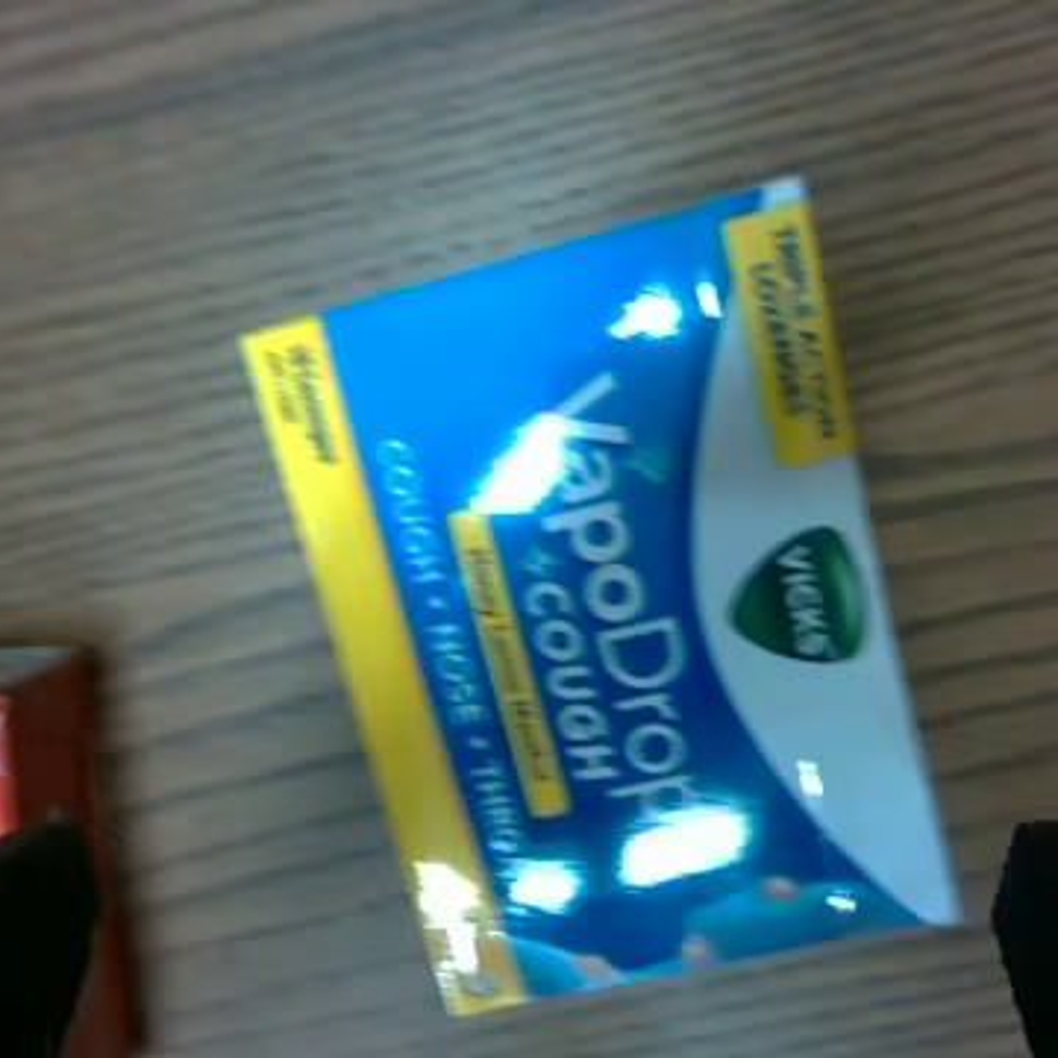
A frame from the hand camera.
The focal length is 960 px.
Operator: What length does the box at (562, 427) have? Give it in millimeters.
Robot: 109
